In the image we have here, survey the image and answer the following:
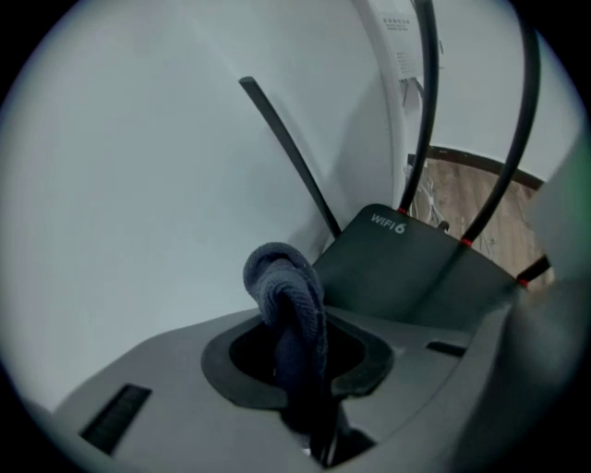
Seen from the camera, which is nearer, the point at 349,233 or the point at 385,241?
the point at 385,241

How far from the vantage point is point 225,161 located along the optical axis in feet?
0.34

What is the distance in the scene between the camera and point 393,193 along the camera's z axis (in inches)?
5.24

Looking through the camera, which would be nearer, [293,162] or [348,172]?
[293,162]

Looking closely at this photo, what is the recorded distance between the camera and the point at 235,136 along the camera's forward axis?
3.91 inches

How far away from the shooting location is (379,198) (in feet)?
0.49

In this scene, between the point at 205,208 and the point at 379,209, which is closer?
the point at 205,208

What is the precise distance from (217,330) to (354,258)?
5.38 inches

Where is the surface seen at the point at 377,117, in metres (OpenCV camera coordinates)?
(0.063, -0.092, 0.078)

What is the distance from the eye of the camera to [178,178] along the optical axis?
0.09 meters

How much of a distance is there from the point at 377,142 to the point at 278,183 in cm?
10.2

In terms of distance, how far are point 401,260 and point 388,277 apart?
2.1cm

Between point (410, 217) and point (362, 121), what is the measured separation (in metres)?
0.11

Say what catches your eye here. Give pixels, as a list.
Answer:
- bunched dark blue cloth (288,306)

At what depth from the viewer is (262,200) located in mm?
139

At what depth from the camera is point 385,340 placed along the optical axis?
0.05 metres

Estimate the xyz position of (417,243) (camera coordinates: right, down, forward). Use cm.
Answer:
(12.2, 0.6, 11.3)

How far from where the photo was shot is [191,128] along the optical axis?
75 millimetres
